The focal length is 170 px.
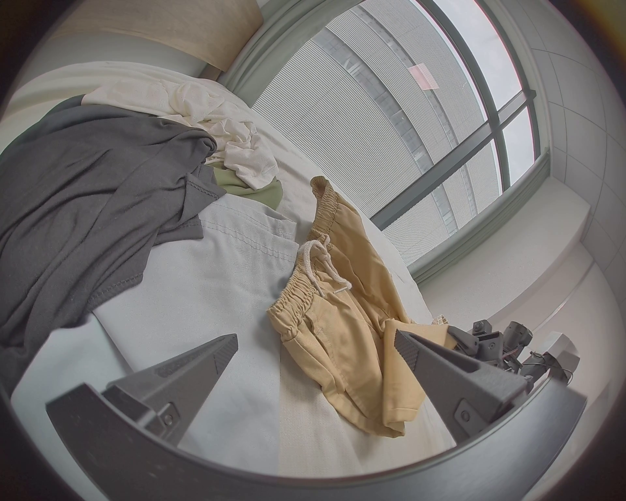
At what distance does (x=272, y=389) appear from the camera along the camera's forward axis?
0.101 m

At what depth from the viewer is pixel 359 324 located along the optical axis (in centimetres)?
18.2

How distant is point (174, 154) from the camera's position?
0.412ft

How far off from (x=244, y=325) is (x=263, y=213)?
136mm

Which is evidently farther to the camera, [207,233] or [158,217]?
[207,233]

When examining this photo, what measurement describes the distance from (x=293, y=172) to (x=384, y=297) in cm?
39.7

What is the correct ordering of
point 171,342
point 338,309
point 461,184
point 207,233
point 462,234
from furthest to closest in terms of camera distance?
point 462,234 > point 461,184 > point 338,309 > point 207,233 > point 171,342

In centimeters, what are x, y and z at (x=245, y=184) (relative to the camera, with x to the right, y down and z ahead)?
(-9.2, -9.0, 21.3)

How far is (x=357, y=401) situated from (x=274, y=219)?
0.239 metres

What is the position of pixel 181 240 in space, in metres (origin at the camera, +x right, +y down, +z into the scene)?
(-0.094, -0.007, 0.103)

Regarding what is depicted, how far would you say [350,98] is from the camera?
0.870 meters

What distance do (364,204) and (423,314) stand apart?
3.330ft

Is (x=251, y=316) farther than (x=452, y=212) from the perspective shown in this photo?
No

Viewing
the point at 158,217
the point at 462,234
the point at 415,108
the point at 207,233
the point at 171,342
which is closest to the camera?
the point at 171,342

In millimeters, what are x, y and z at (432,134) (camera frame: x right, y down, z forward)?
(978, -941, 1023)

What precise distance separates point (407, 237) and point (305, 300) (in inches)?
71.39

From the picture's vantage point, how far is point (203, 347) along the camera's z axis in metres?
0.063

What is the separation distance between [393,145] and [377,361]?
1431 millimetres

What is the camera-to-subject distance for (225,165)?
0.199 metres

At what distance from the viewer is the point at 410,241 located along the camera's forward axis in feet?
5.510

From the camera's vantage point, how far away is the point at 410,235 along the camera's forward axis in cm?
164.1

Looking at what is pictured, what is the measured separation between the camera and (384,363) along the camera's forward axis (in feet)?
0.568
